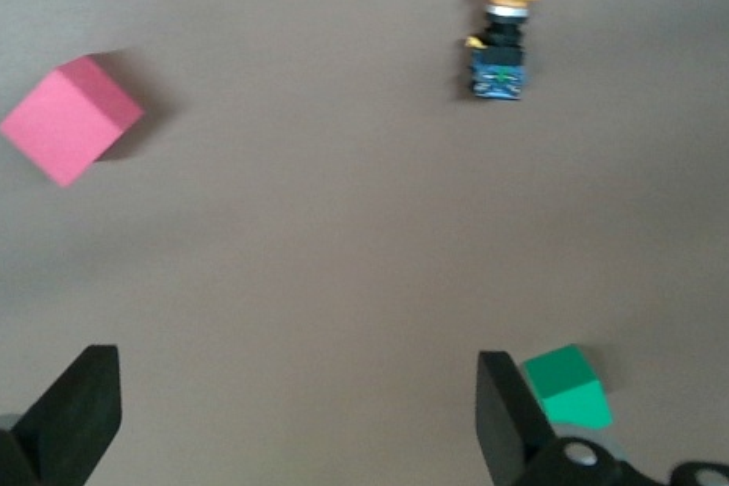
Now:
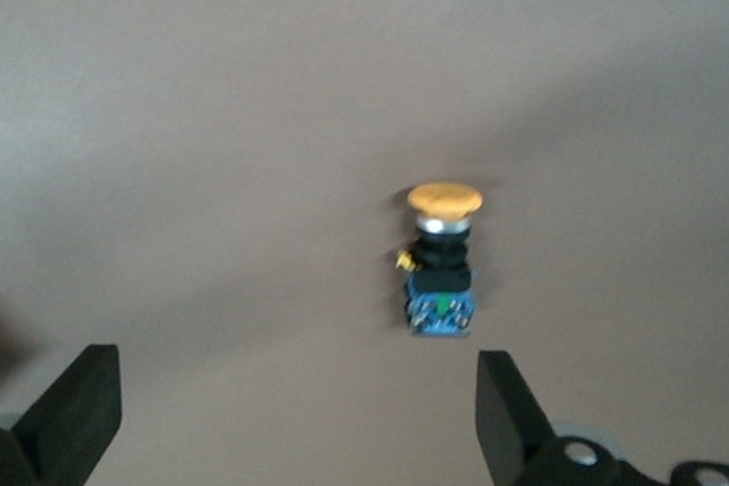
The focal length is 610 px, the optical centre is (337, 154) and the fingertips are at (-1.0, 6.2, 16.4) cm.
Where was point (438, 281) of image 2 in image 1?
[500, 56]
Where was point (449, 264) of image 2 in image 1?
[510, 43]
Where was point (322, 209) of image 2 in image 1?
[411, 2]
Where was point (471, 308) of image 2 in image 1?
[523, 80]
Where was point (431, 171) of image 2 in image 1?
out of view
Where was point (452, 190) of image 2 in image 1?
out of view
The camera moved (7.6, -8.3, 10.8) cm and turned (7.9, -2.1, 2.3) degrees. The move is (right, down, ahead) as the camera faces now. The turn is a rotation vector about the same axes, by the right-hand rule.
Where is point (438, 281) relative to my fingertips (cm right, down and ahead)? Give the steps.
Match in image 1: (500, 56)
Lens distortion: small
Without the rotation = (500, 56) rotated by (-7.9, 2.1, -2.3) degrees = (519, 133)
Disparity in y = 133 − 281 = -148 px
Pixels from centre = 133 − 154 = -21 px
Depth = (focal length × move down − pixels from centre × move ahead) ÷ disparity = (610 × (-8.3) − (-21) × 10.8) ÷ (-148) = (-5063 − (-226.8)) ÷ (-148) = -4836.2 ÷ (-148) = 32.7 cm
Right of the camera = (x − centre x) × depth ÷ focal length = (438 − 337) × 32.7 ÷ 610 = 5.4 cm
Down from the camera = (y − centre y) × depth ÷ focal length = (281 − 154) × 32.7 ÷ 610 = 6.8 cm
From the fingertips = (right, down, depth) − fingertips = (5.4, 6.8, 32.7) − (-1.0, 6.2, 16.4) = (6.4, 0.6, 16.3) cm
Between the fingers? no
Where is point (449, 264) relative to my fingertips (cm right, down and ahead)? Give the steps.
Match in image 1: (510, 43)
Lens distortion: small
Without the rotation = (510, 43) rotated by (-7.9, 2.1, -2.3) degrees = (529, 120)
Disparity in y = 120 − 264 = -144 px
Pixels from centre = 120 − 154 = -34 px
Depth = (focal length × move down − pixels from centre × move ahead) ÷ disparity = (610 × (-8.3) − (-34) × 10.8) ÷ (-144) = (-5063 − (-367.2)) ÷ (-144) = -4695.8 ÷ (-144) = 32.6 cm
Right of the camera = (x − centre x) × depth ÷ focal length = (449 − 337) × 32.6 ÷ 610 = 6.0 cm
Down from the camera = (y − centre y) × depth ÷ focal length = (264 − 154) × 32.6 ÷ 610 = 5.9 cm
From the fingertips = (right, down, depth) − fingertips = (6.0, 5.9, 32.6) − (-1.0, 6.2, 16.4) = (7.0, -0.3, 16.2) cm
Between the fingers? no
